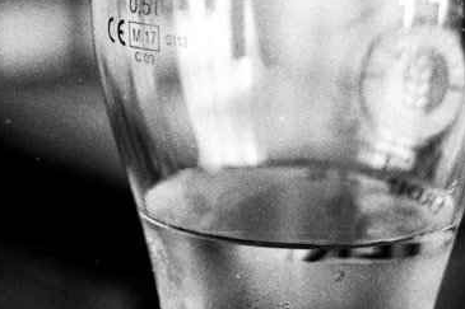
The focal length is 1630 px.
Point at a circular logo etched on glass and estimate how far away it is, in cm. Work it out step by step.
Position in the image: (413, 84)
Endpoints: (386, 146), (437, 26)
Size in pixels = √((437 − 386)² + (146 − 26)²) = 130 px
Actual size ≈ 2.7 cm
Depth = focal length × actual size / size in pixels = 1630 × 2.7 / 130 = 33.9 cm
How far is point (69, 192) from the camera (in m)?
0.388
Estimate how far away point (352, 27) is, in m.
0.336
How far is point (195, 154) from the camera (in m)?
0.337
